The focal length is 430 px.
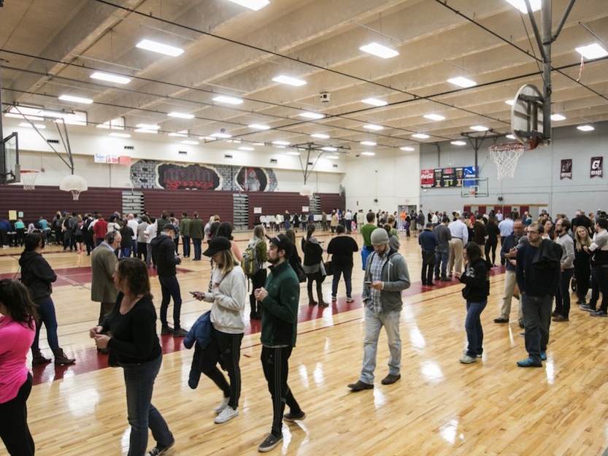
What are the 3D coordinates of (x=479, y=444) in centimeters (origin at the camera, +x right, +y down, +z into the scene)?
(131, 161, 317)

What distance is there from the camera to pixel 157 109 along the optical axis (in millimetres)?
17740

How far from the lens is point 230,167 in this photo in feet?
88.0

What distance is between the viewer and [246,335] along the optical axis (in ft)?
19.5

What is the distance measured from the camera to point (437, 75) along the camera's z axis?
12780 millimetres

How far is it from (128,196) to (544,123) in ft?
67.7

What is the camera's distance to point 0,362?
2464 millimetres

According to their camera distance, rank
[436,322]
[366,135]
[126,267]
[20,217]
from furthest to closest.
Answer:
[366,135] → [20,217] → [436,322] → [126,267]

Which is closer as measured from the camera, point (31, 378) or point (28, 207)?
point (31, 378)

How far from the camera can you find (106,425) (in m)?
3.47

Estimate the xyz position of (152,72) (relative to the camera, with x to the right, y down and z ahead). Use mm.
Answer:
(-4911, -5058, 13897)

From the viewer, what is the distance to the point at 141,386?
264 centimetres

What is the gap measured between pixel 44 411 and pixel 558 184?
2354 centimetres

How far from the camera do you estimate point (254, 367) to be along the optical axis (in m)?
4.78

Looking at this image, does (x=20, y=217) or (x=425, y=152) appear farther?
(x=425, y=152)

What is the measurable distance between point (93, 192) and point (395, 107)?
15.1 meters

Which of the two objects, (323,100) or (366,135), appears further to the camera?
(366,135)

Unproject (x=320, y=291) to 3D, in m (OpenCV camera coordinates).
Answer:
(0.30, 1.13, 7.62)

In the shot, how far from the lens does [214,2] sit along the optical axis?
864cm

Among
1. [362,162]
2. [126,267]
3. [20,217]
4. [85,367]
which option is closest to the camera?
[126,267]

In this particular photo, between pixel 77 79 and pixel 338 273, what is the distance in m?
11.4

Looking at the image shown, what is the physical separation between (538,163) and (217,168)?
58.9 ft

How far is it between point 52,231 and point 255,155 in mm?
12630
